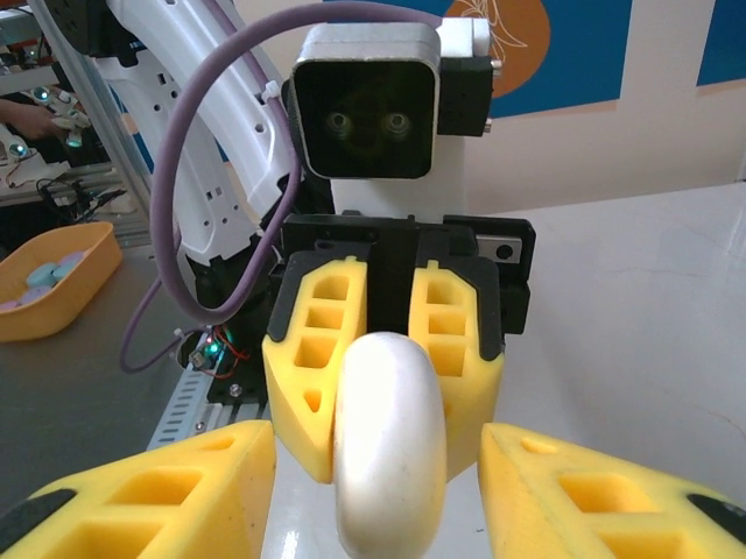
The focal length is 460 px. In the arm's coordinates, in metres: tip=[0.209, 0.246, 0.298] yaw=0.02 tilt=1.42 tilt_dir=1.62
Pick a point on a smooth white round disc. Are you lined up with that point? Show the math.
Smooth white round disc: pixel (391, 441)
Spot straight below the gripper: (377, 443)
Offset right in the picture ≈ 0.004 m
Offset up in the picture ≈ -0.006 m
Picture right, in the arm's axes = (cos(yaw), sin(yaw)) = (cos(0.02), sin(0.02)) = (1.000, 0.020)
Picture up, in the arm's axes = (-sin(yaw), cos(yaw)) = (-0.020, 1.000)
Move = offset right × picture right + offset up × picture up = 0.004 × (1.000, 0.020) + (-0.006) × (-0.020, 1.000) = (0.004, -0.006) m
New position = tip + move = (0.209, 0.246) + (0.004, -0.006) = (0.213, 0.240) m
Distance to move = √(0.004² + (-0.006)²) = 0.007 m
Lined up (within 0.02 m)? 0.007 < 0.02, so yes
